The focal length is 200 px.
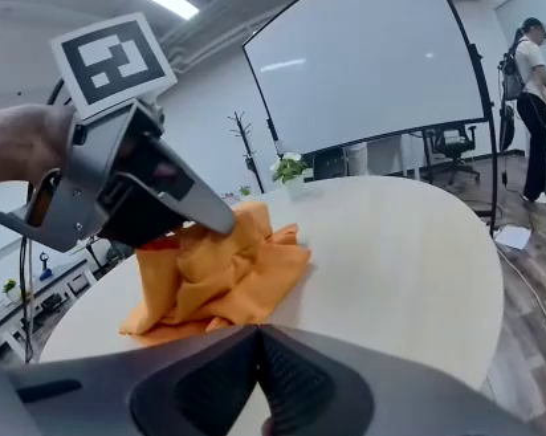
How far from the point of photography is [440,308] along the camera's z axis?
0.438ft

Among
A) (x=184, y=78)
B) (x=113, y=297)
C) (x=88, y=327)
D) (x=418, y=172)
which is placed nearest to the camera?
(x=88, y=327)

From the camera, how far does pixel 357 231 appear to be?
317mm

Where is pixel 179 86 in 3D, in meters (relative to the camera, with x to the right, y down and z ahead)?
(-1.733, -2.522, 3.204)

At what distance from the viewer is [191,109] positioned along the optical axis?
3304 mm

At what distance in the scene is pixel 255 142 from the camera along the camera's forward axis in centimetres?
318.7

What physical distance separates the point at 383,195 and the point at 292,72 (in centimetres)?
104.6

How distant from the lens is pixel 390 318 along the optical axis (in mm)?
147

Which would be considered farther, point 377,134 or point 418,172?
point 418,172

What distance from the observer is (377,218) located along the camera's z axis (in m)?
0.337

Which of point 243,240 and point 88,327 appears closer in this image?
point 243,240

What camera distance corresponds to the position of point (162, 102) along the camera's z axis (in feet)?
11.197

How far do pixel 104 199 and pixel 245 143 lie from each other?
3301 millimetres

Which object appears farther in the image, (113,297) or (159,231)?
(113,297)

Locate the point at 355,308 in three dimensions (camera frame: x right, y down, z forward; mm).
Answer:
(80, 85, 173)

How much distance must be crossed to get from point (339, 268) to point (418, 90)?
98.9 cm

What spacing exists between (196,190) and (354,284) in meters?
0.184

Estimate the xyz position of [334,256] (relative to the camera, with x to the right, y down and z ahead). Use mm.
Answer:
(86, 53, 269)

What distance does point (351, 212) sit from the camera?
0.397 meters

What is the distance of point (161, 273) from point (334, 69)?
1206 mm

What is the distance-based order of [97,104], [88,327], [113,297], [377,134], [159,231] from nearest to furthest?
[97,104]
[159,231]
[88,327]
[113,297]
[377,134]

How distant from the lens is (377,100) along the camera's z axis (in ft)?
2.837

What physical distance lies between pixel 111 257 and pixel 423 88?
17.766ft
